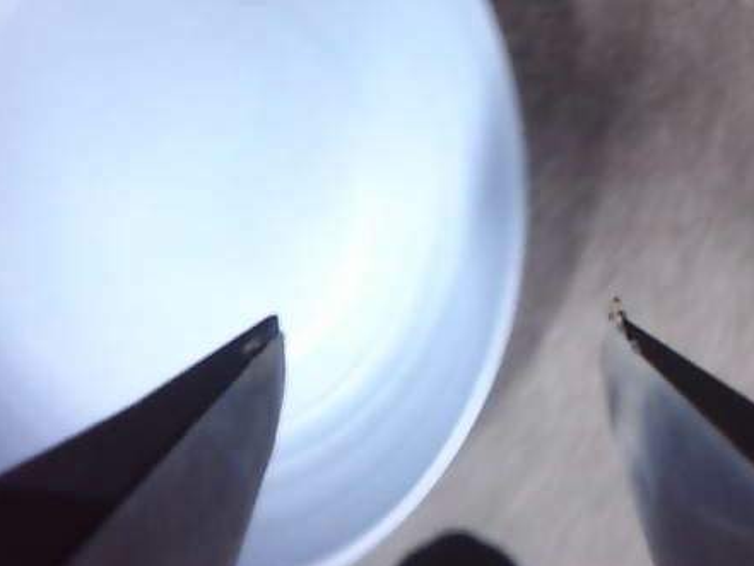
Query: Is the gap between the fingertips and the plate seen at (200, 88) smaller than 5.9 centimeters? Yes or no?
Result: No.
